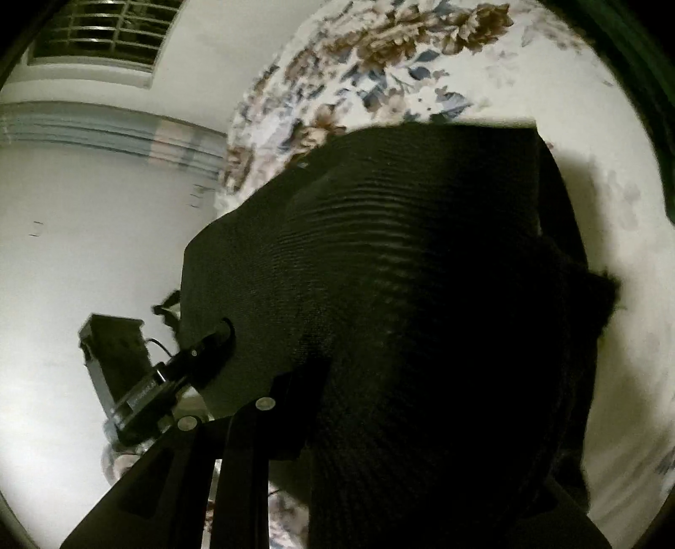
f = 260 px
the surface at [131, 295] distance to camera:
1.244 metres
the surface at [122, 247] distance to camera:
1.196 metres
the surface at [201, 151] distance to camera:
1.189 metres
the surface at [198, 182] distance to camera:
1.518 metres
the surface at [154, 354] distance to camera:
1.349 metres
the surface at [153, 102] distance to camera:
0.836 metres
